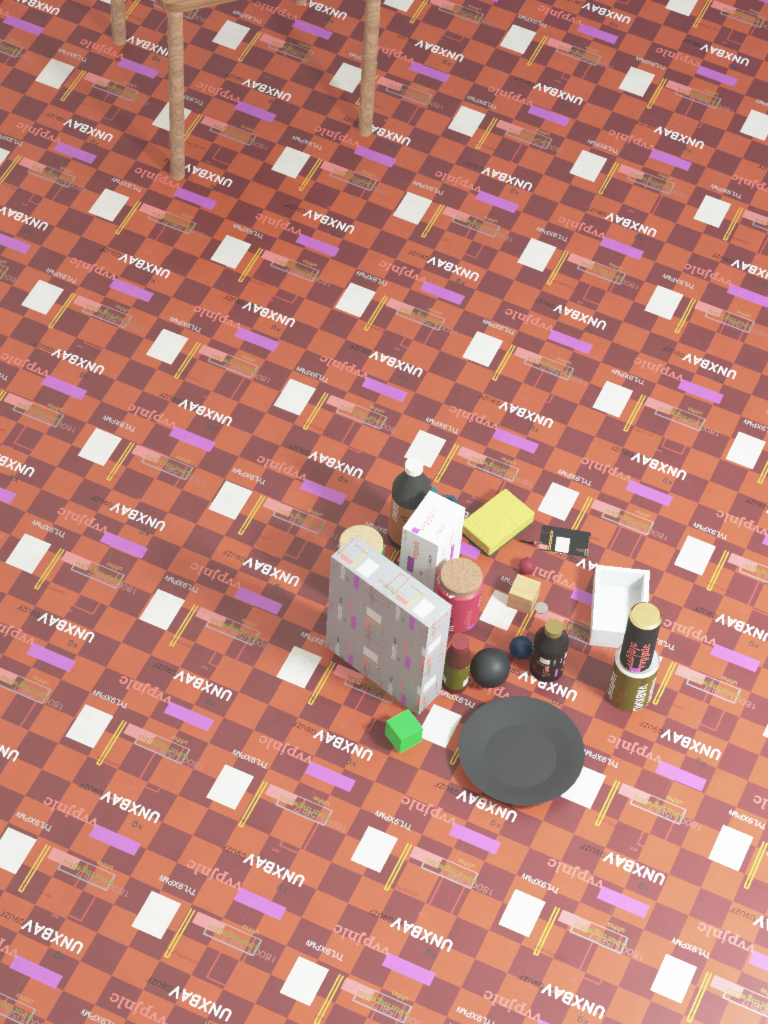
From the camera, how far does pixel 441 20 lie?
5393 mm

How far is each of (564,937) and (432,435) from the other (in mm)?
1004

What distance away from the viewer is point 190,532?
15.158ft

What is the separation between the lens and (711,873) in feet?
14.044

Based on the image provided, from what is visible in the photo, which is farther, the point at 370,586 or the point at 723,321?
the point at 723,321

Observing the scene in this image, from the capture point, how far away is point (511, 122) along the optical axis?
17.178 feet

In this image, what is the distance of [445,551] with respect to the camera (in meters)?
4.479

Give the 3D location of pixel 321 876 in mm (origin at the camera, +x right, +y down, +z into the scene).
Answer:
(-99, 576, 4241)

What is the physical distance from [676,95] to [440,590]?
1.367m

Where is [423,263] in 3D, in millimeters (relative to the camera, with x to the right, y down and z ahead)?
(74, -464, 5009)

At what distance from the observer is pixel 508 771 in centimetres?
436.7

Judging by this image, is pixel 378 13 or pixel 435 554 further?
pixel 378 13

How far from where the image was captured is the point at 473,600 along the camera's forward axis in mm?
4454

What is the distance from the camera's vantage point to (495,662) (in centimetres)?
441.8

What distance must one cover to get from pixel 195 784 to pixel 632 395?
3.685ft

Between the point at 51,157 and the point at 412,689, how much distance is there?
1394mm

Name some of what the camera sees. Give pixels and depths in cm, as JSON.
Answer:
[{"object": "plate", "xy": [521, 750], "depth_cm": 439.2}, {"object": "bottle", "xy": [406, 498], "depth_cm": 450.2}]

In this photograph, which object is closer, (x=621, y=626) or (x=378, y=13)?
(x=621, y=626)
